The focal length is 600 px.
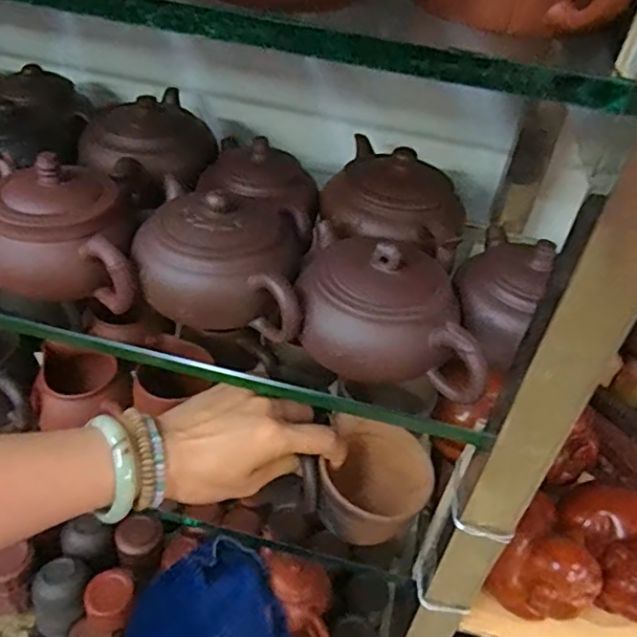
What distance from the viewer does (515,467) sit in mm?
304

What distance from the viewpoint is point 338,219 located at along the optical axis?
427mm

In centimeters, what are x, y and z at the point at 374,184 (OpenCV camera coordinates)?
(4.1, -9.8, 43.7)

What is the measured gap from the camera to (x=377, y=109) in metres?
0.54

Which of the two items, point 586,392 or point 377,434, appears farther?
point 377,434

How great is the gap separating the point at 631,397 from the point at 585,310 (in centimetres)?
38.4

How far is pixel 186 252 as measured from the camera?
0.34 m

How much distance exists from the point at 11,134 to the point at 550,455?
0.43 m

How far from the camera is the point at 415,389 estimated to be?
1.567 feet

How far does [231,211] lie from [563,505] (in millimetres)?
344

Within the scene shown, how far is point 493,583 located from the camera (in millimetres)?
423

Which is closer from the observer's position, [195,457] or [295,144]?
[195,457]

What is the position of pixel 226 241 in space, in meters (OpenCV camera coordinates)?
(-0.054, -0.045, 0.349)

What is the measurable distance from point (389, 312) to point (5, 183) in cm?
25.1

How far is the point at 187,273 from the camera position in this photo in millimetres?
340

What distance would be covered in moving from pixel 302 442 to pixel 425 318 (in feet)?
0.42

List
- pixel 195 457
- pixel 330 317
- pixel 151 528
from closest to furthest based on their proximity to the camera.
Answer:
pixel 330 317 < pixel 195 457 < pixel 151 528

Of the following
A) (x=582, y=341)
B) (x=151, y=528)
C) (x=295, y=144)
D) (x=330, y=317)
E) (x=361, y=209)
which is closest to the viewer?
(x=582, y=341)

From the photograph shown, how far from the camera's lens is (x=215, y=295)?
34.8 centimetres

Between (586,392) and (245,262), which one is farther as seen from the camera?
(245,262)

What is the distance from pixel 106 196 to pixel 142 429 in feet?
0.49

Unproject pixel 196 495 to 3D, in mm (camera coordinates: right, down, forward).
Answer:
(-79, 115, 387)

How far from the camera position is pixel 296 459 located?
0.43 m
